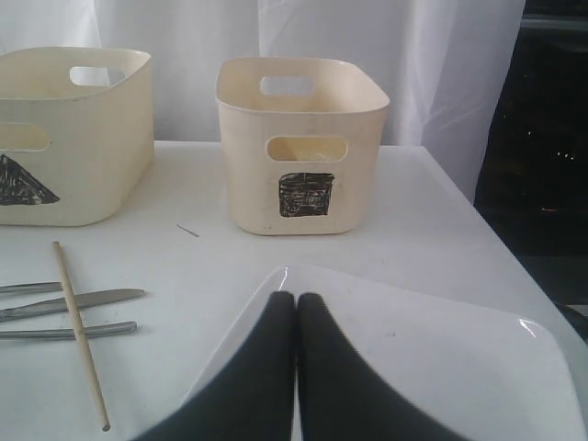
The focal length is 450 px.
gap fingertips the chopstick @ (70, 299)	309 mm
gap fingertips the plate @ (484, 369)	260 mm
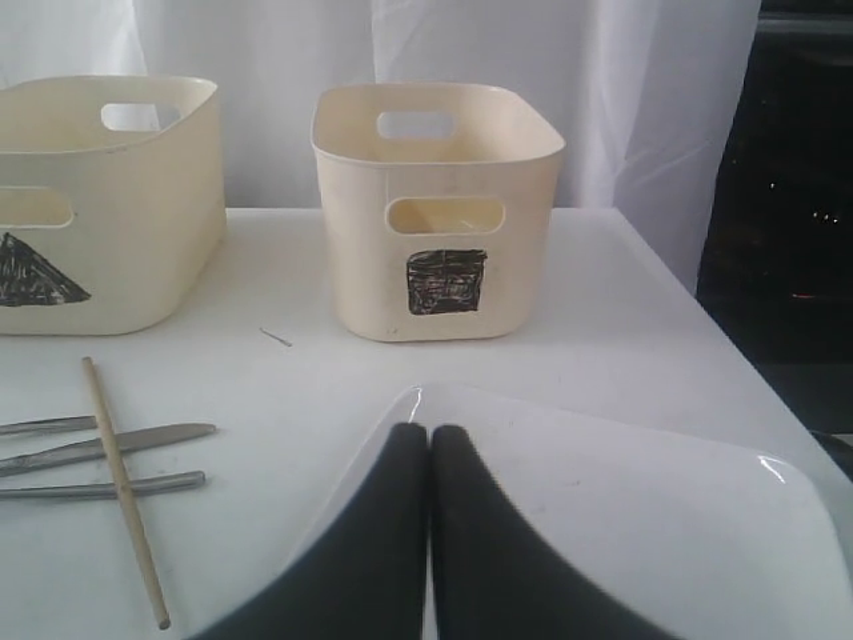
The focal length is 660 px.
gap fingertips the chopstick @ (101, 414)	332 mm
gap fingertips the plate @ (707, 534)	257 mm
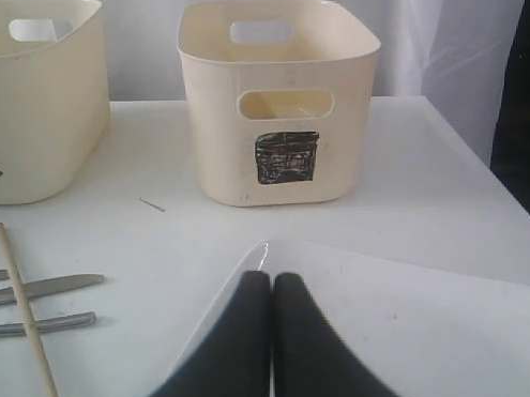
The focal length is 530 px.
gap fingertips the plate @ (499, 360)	256 mm
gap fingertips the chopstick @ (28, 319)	281 mm
